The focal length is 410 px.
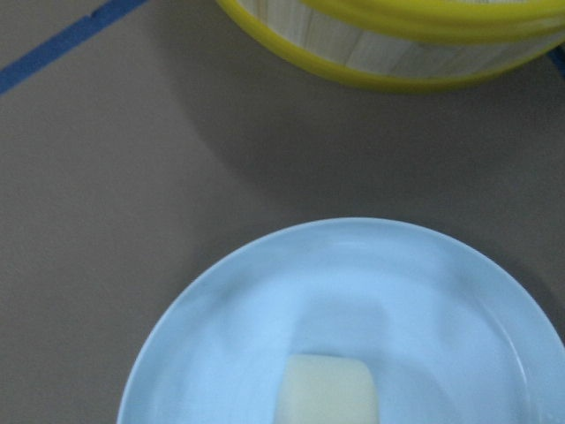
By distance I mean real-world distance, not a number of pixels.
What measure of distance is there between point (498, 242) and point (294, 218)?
3.61 inches

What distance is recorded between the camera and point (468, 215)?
0.183 meters

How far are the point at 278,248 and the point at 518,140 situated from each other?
119mm

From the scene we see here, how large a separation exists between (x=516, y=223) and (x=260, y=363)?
0.422 feet

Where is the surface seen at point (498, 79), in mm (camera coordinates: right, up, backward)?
(97, 61, -185)

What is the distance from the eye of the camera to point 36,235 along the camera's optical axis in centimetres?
17.7

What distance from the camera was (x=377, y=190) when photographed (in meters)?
0.182

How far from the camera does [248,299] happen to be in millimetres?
173

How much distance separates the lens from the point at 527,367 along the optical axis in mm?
170

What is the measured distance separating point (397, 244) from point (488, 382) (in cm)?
7.1

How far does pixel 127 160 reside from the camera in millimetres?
179

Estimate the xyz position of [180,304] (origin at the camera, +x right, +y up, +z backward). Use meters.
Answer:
(-0.040, -0.036, -0.162)

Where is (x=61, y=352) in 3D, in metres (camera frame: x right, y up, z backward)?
(-0.095, -0.059, -0.176)

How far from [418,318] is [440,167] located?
6.7 cm

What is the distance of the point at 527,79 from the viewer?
18.5 centimetres

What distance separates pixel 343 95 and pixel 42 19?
0.447 ft

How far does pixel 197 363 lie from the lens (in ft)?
0.558

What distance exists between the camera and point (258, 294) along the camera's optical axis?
0.174 meters
